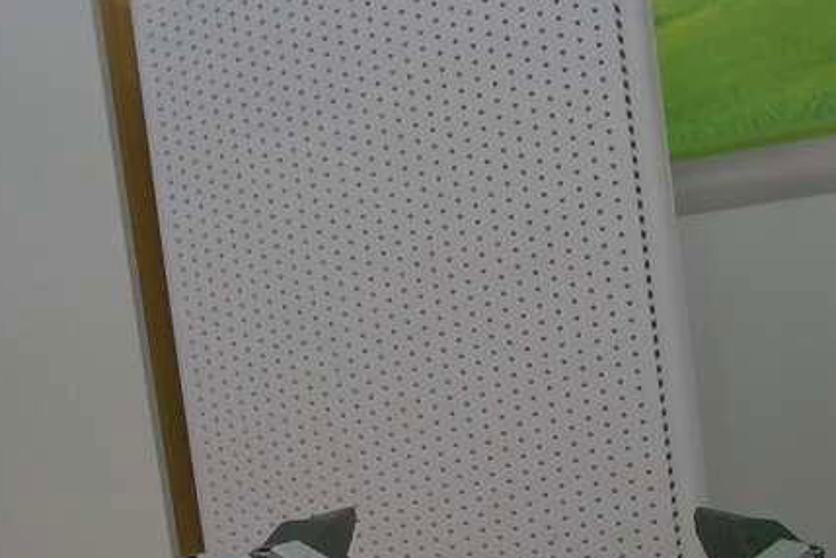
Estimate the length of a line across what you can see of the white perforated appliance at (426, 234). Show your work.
True size ≈ 54.3 cm
Edges: (166, 266), (671, 204)
Size in pixels = sqrt((671 - 166)^2 + (266 - 204)^2) = 509 px
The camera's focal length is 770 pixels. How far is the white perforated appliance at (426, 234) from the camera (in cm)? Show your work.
Depth = focal length * true size / size in pixels = 770 * 54.3 / 509 = 82.1 cm
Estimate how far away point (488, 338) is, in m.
0.75
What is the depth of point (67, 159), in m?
0.90
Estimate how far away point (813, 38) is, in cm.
112.2
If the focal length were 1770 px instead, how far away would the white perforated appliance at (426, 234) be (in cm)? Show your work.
Depth = focal length * true size / size in pixels = 1770 * 54.3 / 509 = 188.8 cm
